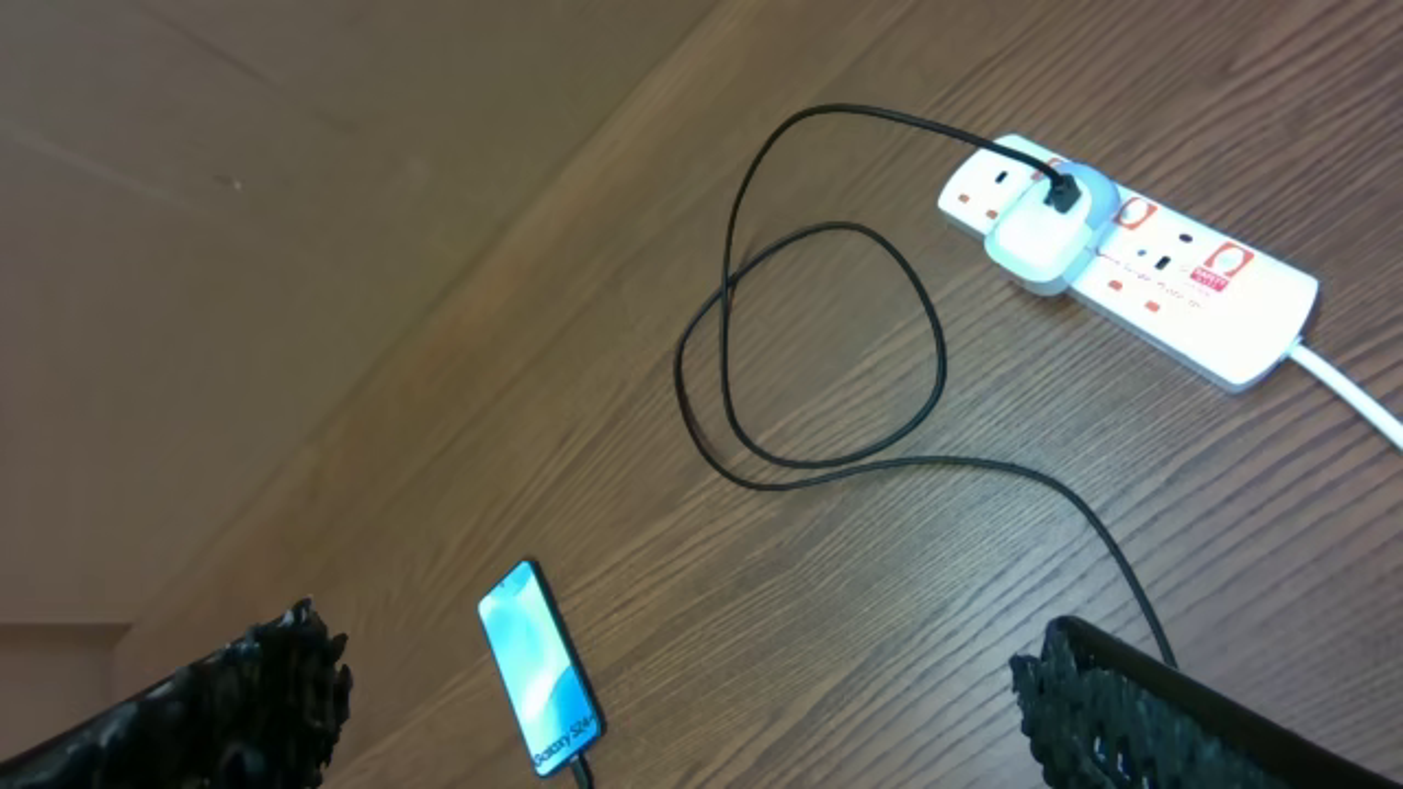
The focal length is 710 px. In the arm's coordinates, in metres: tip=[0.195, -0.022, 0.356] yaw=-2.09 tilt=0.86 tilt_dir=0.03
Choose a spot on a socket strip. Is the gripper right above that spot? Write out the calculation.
Socket strip: at (1176, 281)
Where the gripper would land: (1036, 606)
Gap right in the picture: about 0.091 m
Gap up in the picture: about 0.169 m
Picture right, in the arm's axes = (cos(yaw), sin(yaw)) = (cos(-2.09), sin(-2.09)) = (-0.496, -0.868)
Picture up, in the arm's axes = (-sin(yaw), cos(yaw)) = (0.868, -0.496)
Move = gap right * picture right + gap up * picture up = 0.091 * (-0.496, -0.868) + 0.169 * (0.868, -0.496) = (0.102, -0.163) m
New position = tip + move = (0.195, -0.022) + (0.102, -0.163) = (0.297, -0.185) m
Distance to move = sqrt(0.102^2 + (-0.163)^2) = 0.192 m
Lined up (within 0.02 m)? 0.192 >= 0.02, so no
